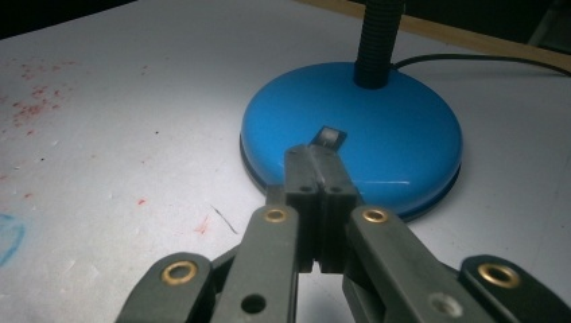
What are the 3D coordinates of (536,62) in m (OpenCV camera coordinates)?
(0.216, -0.085, 0.248)

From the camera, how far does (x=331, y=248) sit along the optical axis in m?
0.081

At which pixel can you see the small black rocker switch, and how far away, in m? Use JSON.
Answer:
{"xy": [329, 137], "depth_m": 0.164}

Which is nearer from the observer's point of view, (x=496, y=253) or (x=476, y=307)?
(x=476, y=307)

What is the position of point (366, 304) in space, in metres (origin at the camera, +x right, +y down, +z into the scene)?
(0.019, 0.033, 0.067)

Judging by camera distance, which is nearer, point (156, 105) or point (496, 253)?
point (496, 253)

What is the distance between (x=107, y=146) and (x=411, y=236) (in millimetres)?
211

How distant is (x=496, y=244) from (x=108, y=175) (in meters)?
0.225

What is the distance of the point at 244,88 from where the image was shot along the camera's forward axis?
0.833 feet

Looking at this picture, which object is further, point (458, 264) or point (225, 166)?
point (225, 166)

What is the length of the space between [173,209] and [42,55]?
27.2cm

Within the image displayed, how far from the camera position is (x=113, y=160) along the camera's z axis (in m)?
0.196

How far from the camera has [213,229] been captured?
15.7 centimetres

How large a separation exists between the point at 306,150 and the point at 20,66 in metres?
0.336

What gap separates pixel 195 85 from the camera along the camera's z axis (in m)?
0.259

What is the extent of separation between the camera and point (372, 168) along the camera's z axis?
150mm

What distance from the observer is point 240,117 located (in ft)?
0.737

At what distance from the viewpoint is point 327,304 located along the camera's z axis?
0.129 m
